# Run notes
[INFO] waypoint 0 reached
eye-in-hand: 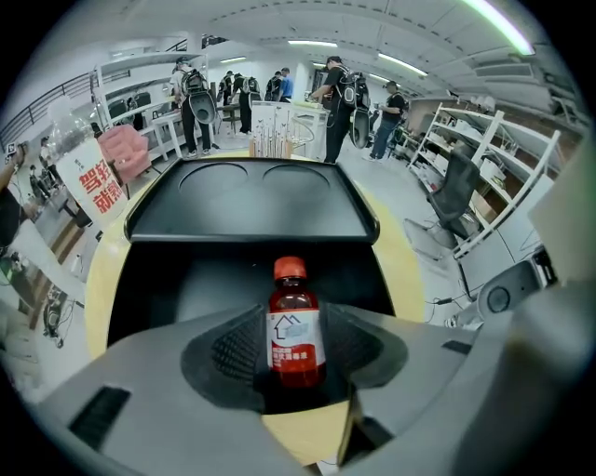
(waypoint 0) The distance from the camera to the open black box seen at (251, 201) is 5.3 inches.
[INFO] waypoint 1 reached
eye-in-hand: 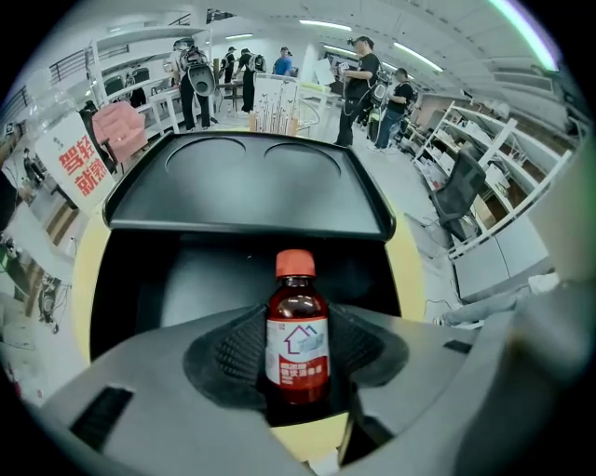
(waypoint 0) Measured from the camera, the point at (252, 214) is 4.9 inches away.
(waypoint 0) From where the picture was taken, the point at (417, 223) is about 58.4 inches away.
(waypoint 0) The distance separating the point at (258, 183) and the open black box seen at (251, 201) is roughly 1.2 inches.
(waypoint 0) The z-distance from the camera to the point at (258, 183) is 6.0 inches.
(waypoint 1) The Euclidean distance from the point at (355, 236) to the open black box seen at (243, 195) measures 3.6 inches.
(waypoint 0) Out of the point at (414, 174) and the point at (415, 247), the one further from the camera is the point at (414, 174).
